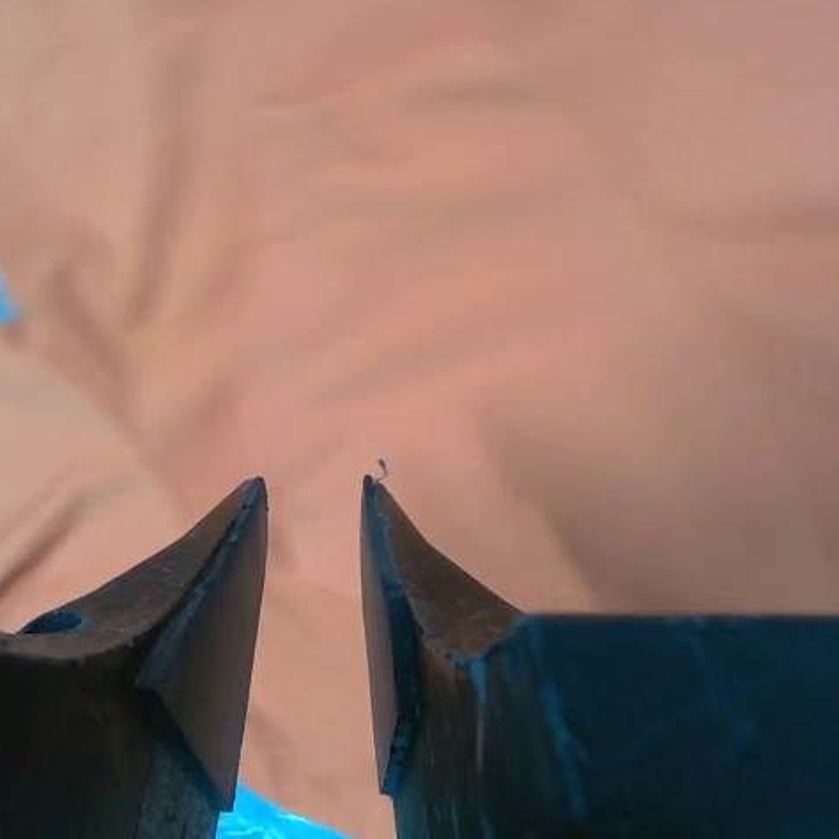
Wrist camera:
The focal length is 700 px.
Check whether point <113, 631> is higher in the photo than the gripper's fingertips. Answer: No.
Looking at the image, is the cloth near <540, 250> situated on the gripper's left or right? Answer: For the cloth near <540, 250>, it's right.
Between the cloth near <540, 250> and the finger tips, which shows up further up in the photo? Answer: In the photo, the cloth near <540, 250> appears further up.
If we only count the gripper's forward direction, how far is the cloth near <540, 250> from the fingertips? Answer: 6.7 centimeters along the approach axis.
